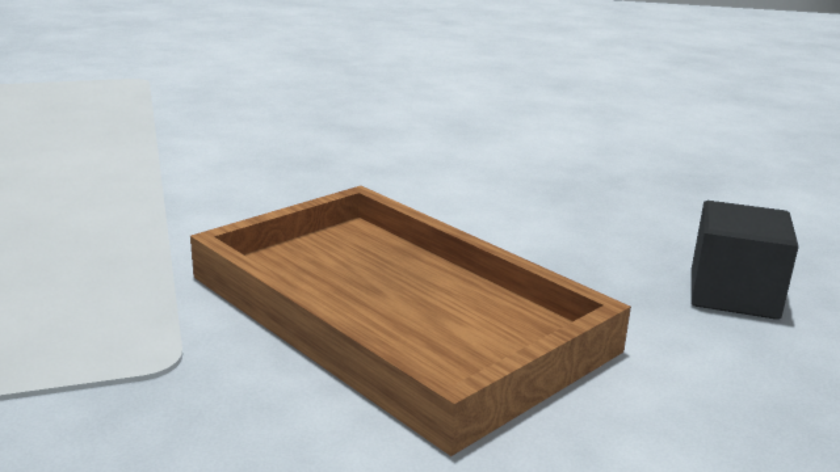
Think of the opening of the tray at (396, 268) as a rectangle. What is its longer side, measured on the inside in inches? 4.8
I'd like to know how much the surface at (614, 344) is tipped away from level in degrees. 90
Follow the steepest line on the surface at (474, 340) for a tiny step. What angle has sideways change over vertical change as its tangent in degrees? 90
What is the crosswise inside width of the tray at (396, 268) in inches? 2.7
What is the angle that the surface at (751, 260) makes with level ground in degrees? 90
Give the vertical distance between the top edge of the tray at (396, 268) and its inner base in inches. 0.4
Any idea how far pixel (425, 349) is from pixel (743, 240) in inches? 4.6
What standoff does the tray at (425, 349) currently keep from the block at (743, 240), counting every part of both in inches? 1.7
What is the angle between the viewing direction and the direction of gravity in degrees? 65
